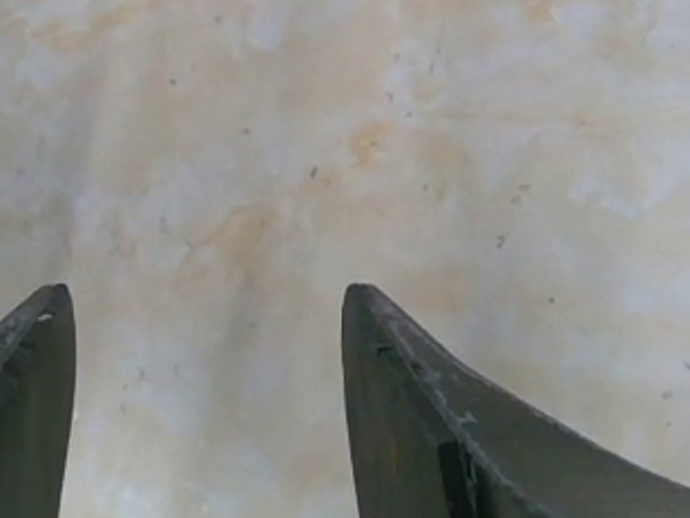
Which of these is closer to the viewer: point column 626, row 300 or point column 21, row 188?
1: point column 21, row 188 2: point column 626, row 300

2

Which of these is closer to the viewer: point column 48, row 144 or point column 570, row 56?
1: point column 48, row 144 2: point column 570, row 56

2

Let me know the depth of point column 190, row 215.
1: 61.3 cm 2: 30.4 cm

2

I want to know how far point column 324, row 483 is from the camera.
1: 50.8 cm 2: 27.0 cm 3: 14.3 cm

2

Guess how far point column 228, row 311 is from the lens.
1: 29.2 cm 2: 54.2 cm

1

